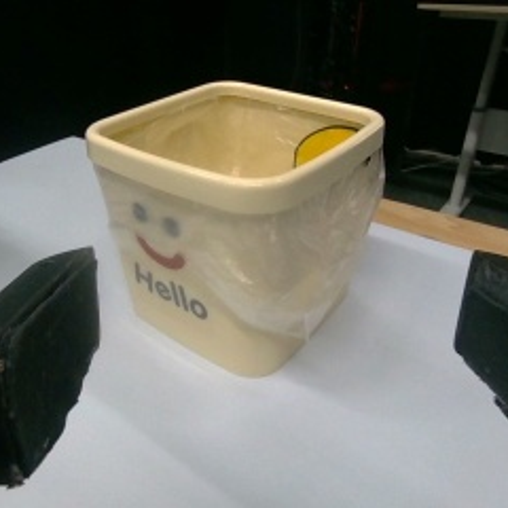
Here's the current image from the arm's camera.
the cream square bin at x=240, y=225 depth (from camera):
9.5 in
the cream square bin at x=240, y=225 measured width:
7.3 in
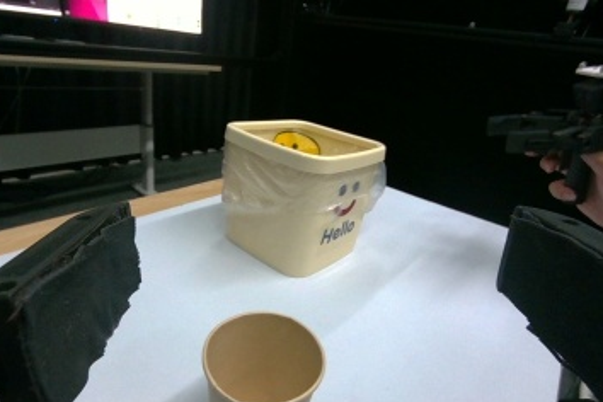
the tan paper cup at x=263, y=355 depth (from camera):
10.5 in
